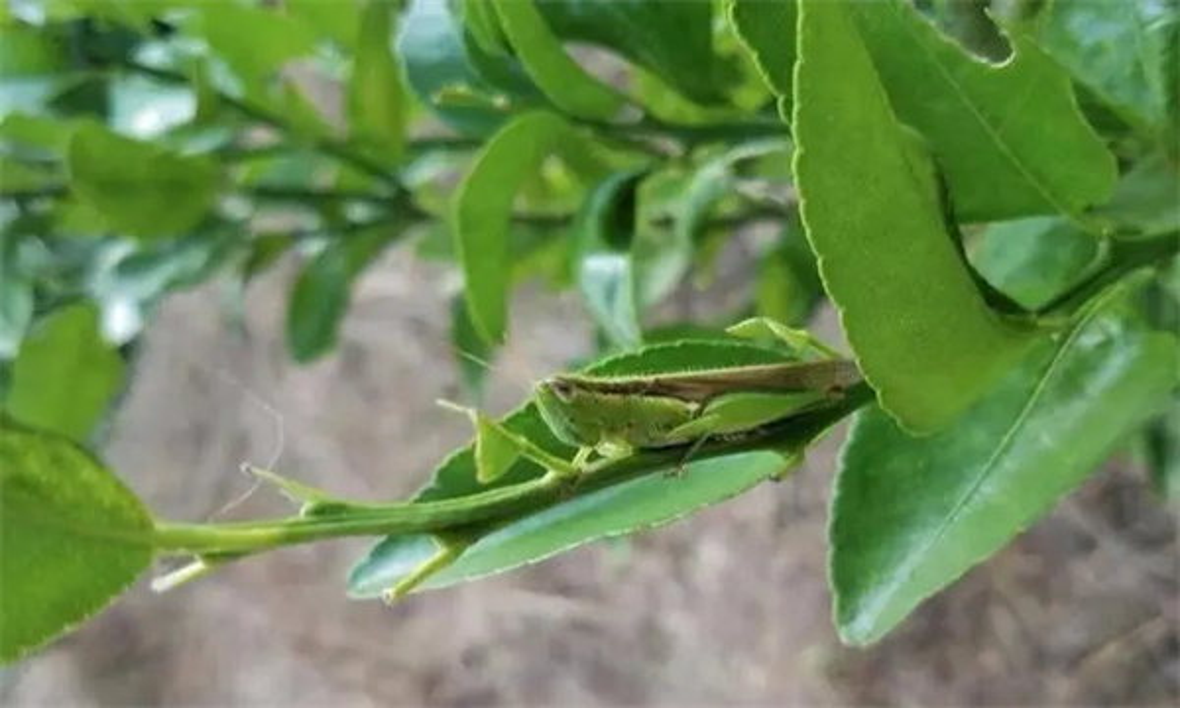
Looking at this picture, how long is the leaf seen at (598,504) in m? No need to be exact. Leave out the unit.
0.06

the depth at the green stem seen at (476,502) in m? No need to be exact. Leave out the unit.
0.27

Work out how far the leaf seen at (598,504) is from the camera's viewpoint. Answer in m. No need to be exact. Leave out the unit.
0.29

